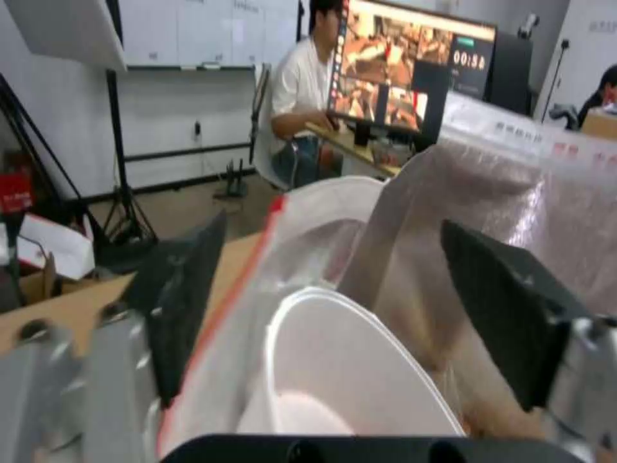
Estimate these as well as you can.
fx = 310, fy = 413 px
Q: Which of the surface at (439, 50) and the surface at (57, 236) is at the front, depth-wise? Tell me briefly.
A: The surface at (439, 50), it seems.
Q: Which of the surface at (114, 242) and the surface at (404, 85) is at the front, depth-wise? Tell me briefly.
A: The surface at (404, 85), it seems.
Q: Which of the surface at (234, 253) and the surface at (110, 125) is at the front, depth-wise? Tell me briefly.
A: The surface at (234, 253), it seems.
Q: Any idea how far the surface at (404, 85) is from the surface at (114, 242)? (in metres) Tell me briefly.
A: Around 1.89 metres, point to point.
